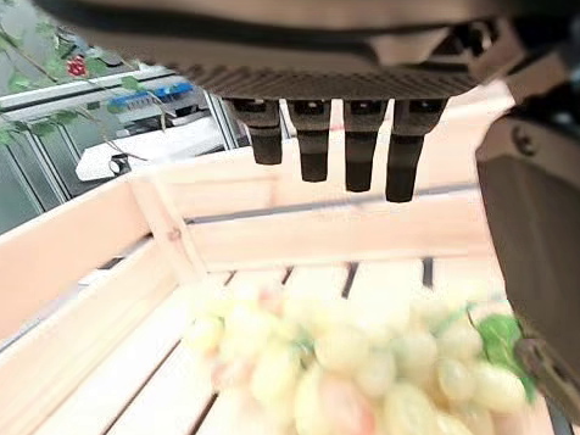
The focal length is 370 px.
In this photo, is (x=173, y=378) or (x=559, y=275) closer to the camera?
(x=559, y=275)

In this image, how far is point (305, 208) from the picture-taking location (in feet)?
1.141

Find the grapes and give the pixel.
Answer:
(349, 378)

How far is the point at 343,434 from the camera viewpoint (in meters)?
0.162

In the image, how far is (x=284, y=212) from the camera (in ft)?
1.173

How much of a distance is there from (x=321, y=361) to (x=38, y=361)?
233mm

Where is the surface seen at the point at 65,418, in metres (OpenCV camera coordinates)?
(-0.158, 0.142, 0.283)

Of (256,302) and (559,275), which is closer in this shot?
(559,275)

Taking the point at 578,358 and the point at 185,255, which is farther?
the point at 185,255

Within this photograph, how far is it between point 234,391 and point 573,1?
251 millimetres

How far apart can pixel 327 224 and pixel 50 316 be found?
23.3cm

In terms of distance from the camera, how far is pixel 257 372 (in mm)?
211

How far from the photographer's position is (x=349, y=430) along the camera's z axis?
0.160 m

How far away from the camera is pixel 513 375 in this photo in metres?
0.157

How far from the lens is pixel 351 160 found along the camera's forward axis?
6.09 inches

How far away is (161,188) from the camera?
1.284 feet

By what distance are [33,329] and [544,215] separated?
1.129ft

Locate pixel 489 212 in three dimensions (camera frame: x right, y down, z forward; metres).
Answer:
(0.042, -0.001, 0.074)
